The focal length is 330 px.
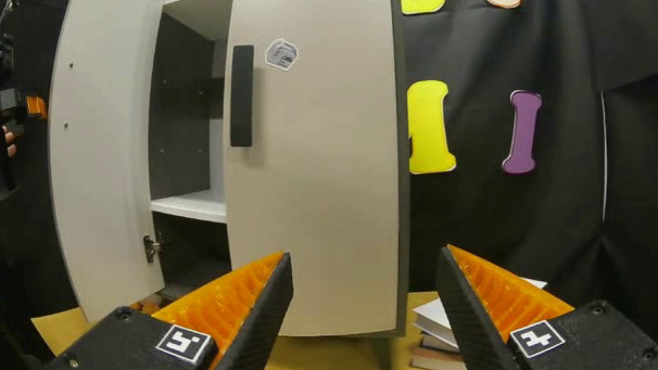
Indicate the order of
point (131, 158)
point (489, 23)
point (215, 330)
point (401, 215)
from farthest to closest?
1. point (489, 23)
2. point (131, 158)
3. point (401, 215)
4. point (215, 330)

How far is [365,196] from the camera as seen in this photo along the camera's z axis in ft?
1.36

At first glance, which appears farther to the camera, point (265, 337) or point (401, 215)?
point (401, 215)

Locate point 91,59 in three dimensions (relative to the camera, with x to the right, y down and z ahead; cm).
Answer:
(-44.7, -23.4, 42.8)

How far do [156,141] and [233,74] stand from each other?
353 mm

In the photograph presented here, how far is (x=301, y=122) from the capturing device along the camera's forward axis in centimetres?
41.6

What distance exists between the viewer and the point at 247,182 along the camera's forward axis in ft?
1.44

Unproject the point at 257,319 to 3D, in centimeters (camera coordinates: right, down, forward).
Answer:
(-2.6, 5.5, 10.5)

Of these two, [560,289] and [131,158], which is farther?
[560,289]

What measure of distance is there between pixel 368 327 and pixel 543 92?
35.17 inches

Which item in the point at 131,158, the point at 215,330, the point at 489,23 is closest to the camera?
the point at 215,330

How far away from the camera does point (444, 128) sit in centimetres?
90.1

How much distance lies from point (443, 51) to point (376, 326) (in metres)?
0.85

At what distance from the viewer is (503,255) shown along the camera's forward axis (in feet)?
3.06

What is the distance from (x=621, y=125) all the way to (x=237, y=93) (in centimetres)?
104.2

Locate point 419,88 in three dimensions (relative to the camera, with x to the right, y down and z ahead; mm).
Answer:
(263, -314, 895)

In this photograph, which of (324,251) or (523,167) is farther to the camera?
(523,167)

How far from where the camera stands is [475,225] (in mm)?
934

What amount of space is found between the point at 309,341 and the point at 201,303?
0.55m

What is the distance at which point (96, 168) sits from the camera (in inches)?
18.97

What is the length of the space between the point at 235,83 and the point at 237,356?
402 mm

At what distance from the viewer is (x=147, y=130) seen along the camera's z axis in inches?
24.14

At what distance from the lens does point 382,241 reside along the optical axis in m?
0.42
